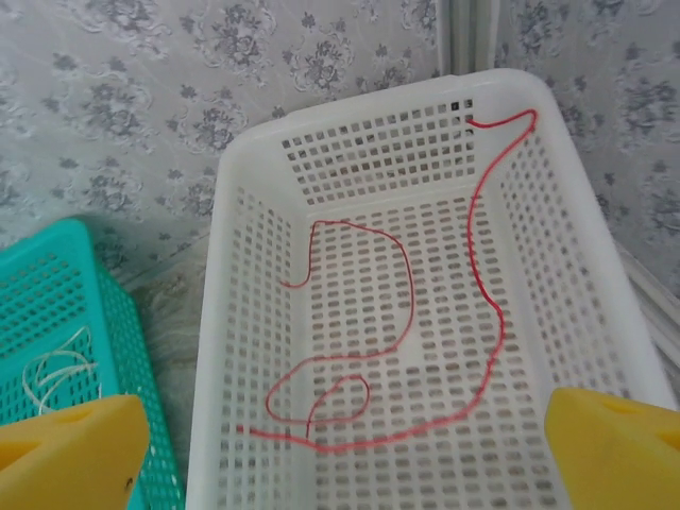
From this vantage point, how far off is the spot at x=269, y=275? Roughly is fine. 14 inches.
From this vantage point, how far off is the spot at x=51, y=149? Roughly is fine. 13 inches.
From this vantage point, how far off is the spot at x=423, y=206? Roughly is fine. 16 inches.
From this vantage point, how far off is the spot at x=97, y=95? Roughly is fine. 12 inches.
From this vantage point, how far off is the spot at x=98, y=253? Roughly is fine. 17 inches.
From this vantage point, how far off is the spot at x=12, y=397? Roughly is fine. 17 inches.
